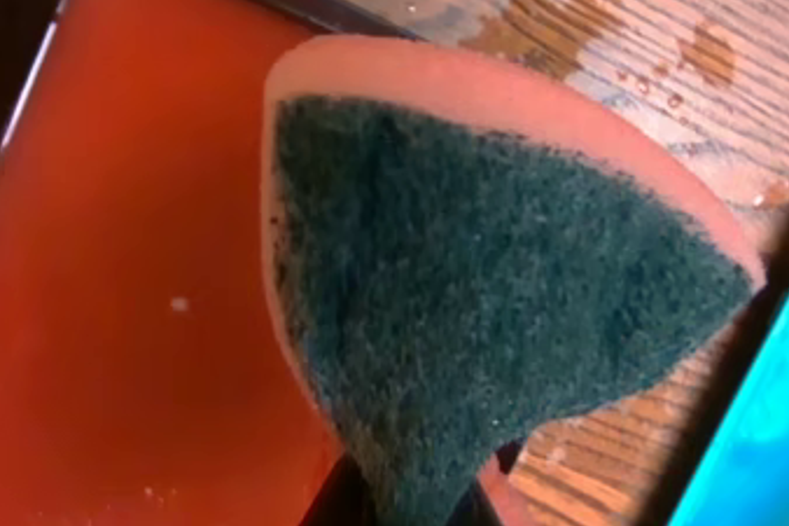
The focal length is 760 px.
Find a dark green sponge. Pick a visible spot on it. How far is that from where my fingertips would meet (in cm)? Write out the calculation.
Where the fingertips would meet: pixel (390, 493), depth: about 9.5 cm
Dark green sponge: pixel (503, 288), depth: about 7.4 cm
Ahead = object depth - fingertip depth = 7.4 - 9.5 = -2.1 cm
Right of the fingertips: about 1.1 cm
Down from the fingertips: about -2.8 cm
Straight-line distance = sqrt(ahead^2 + right^2 + down^2) = sqrt((-2.1)^2 + 1.1^2 + (-2.8)^2) = 3.7 cm
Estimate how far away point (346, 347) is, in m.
0.08
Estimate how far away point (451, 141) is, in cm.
7.3
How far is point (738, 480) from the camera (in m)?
0.26
